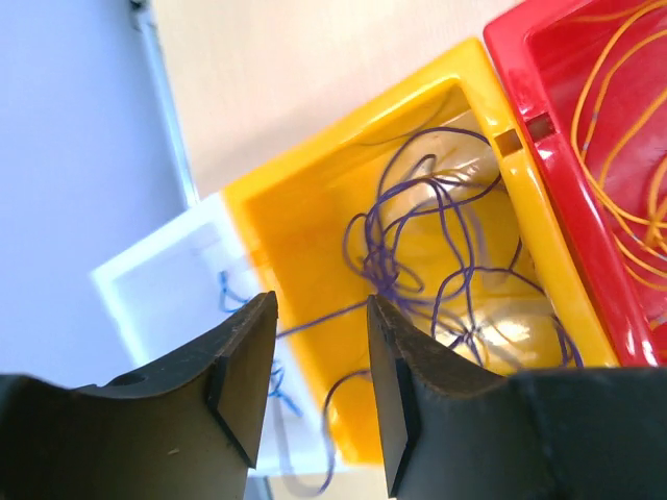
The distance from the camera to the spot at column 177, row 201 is 328 mm.
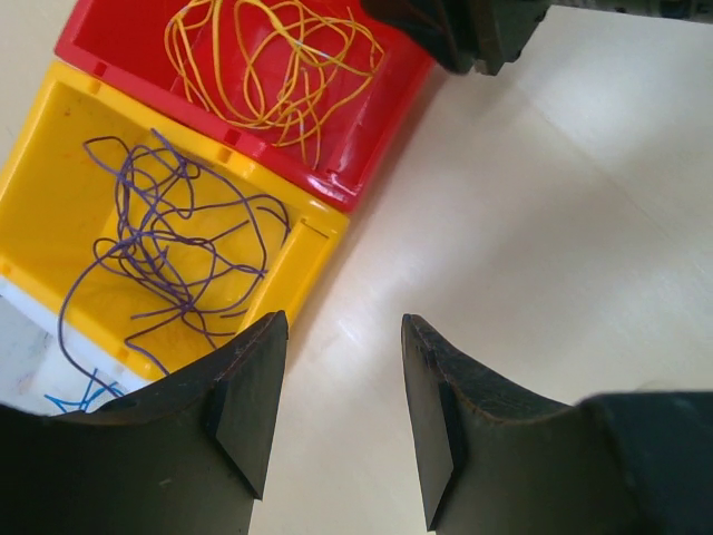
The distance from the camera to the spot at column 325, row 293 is 282 mm.
